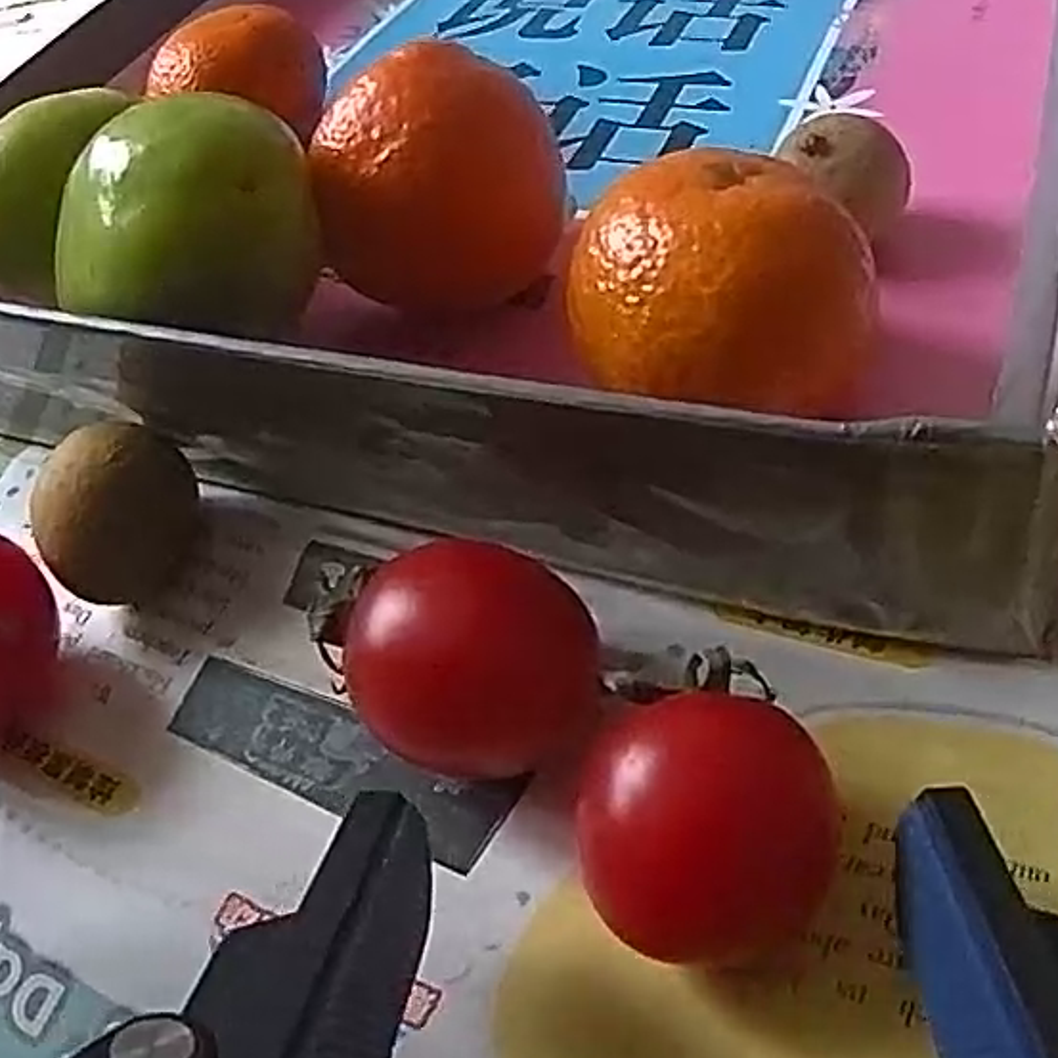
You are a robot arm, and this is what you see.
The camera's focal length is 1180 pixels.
If the tomato at pixel (706,812) were nudged toward the picture's centre line, which way would it travel, left or right?
Left.
Would pushing the larger green fruit at pixel (186,224) to the left, as seen from the camera, move it toward the tomato at pixel (706,812)?
No.
Suppose another picture is butted against this photo's right edge. Is the larger green fruit at pixel (186,224) nearer that shared border than the opposite edge?
No.
